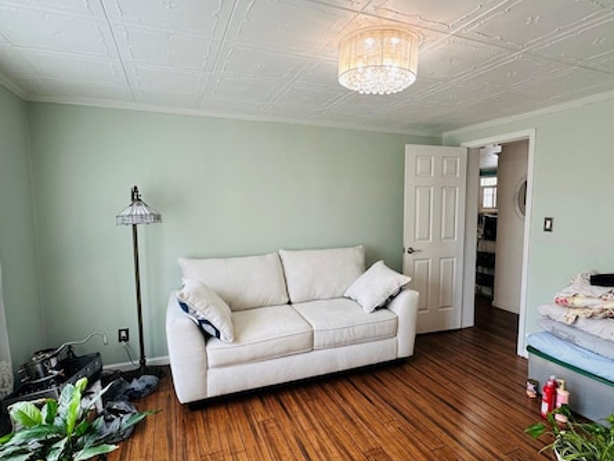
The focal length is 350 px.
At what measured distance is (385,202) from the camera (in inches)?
154

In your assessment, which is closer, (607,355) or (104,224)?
(607,355)

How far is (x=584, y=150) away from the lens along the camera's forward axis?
2.67 meters

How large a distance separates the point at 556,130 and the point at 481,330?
222 cm

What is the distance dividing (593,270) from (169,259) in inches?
136

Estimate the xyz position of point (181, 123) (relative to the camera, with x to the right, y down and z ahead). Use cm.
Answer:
(-108, -92, 313)

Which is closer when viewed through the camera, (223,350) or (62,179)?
(223,350)

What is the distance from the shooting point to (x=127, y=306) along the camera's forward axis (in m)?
3.06

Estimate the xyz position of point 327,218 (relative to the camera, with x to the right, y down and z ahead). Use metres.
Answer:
(0.22, -0.12, 3.68)

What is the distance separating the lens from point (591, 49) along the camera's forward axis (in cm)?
179

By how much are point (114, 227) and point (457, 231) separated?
3.36 meters

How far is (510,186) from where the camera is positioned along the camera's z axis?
446cm

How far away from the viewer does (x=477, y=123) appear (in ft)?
11.7

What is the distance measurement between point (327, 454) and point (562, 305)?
6.42ft

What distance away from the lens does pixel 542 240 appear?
9.85 feet

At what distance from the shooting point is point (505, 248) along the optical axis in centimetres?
459

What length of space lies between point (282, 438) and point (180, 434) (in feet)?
2.12

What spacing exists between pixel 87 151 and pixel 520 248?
479 cm

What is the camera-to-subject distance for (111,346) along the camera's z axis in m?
3.02

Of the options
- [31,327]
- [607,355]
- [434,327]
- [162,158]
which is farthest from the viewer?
[434,327]

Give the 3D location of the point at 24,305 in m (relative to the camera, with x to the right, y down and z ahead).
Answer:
(-1.96, 0.53, 2.52)

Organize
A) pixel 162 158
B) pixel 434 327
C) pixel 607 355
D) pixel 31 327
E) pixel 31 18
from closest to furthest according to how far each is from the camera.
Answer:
1. pixel 31 18
2. pixel 607 355
3. pixel 31 327
4. pixel 162 158
5. pixel 434 327

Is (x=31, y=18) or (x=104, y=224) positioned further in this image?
(x=104, y=224)
